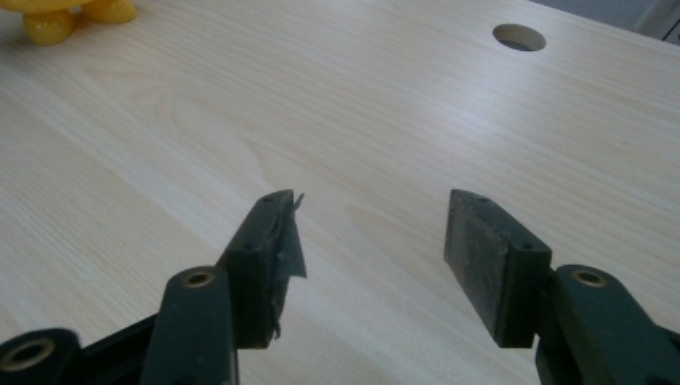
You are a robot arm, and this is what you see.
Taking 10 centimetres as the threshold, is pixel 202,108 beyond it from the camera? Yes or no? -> Yes
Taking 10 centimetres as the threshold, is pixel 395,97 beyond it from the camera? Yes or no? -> Yes
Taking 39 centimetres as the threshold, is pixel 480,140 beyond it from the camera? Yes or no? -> No
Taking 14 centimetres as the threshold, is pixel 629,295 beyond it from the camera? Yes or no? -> No
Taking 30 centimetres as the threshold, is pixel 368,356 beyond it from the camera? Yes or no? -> No
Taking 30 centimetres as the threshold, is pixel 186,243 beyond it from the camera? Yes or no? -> No
